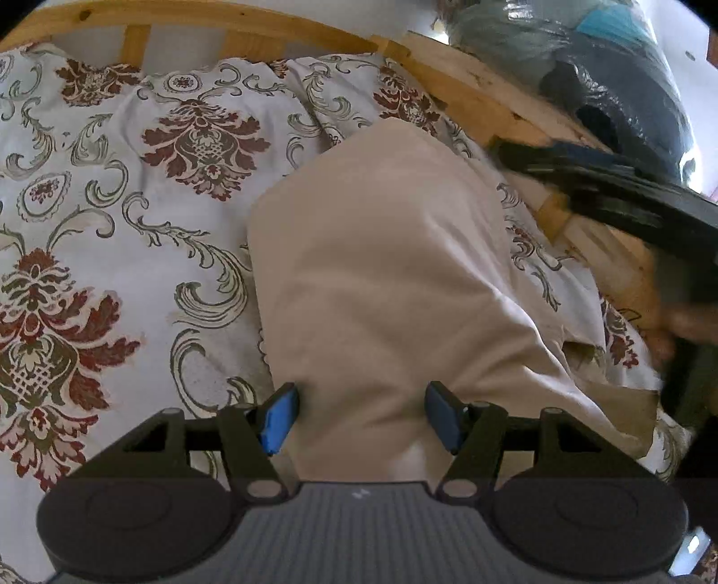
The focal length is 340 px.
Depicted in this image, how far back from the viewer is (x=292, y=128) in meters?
0.38

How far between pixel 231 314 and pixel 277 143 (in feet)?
0.83

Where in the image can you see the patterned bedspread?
(112, 216)

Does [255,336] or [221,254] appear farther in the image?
[221,254]

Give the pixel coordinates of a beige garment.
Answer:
(385, 279)

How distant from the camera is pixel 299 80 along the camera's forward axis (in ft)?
1.36

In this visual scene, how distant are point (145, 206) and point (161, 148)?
88mm

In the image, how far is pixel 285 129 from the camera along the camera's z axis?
37.3 cm

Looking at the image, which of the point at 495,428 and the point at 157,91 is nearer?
the point at 495,428

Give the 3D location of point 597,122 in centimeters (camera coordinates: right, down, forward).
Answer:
(33.7, -27.0, 33.1)

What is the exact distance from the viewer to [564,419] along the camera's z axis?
82mm

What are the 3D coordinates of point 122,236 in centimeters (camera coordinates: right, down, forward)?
(-19.8, -6.1, 21.7)

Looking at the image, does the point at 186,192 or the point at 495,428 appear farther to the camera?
the point at 186,192

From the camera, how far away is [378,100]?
433 mm

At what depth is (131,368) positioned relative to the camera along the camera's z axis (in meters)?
0.16

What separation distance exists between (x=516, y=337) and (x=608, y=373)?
0.23 metres

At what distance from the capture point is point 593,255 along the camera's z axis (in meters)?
0.43

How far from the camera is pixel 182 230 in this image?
25.2cm

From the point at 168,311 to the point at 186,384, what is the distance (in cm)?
5.7
